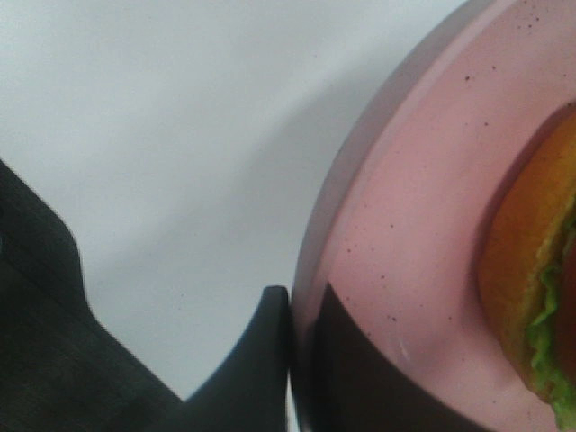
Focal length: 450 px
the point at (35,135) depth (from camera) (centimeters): 21.6
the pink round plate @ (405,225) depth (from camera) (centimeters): 12.8
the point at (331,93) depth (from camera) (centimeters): 27.7
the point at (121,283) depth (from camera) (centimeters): 24.9
